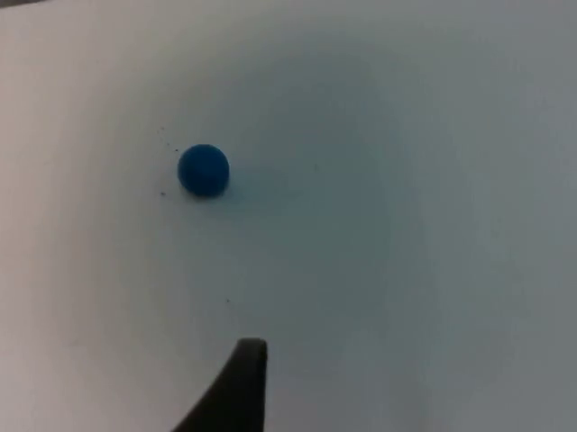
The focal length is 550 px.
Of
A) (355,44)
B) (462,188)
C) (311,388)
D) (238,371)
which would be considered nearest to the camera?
(238,371)

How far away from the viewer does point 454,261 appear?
0.397 meters

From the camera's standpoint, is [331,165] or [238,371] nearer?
[238,371]

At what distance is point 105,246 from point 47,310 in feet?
0.205

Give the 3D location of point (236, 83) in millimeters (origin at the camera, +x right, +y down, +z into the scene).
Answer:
(-47, -137, 507)

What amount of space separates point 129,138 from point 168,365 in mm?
204

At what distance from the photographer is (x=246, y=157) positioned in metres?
0.466

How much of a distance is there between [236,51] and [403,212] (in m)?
0.232

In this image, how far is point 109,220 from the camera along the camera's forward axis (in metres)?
0.435

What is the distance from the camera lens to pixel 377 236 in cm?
41.5

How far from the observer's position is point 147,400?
0.367m

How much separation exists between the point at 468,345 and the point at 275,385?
0.130 m

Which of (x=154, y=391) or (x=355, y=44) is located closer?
(x=154, y=391)

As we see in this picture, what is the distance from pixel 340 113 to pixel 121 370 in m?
0.276

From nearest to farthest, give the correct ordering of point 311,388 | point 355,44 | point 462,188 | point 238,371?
point 238,371
point 311,388
point 462,188
point 355,44

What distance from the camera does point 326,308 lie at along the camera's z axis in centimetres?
38.7

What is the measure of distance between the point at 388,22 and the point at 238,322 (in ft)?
1.095

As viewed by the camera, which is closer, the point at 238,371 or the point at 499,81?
the point at 238,371

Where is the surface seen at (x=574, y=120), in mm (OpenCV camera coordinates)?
(236, -92, 456)

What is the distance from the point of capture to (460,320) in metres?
0.372

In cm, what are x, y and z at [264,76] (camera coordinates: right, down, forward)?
(-2.1, -14.4, 51.0)

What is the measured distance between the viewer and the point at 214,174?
0.417 m

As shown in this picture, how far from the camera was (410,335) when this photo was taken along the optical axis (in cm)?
37.0
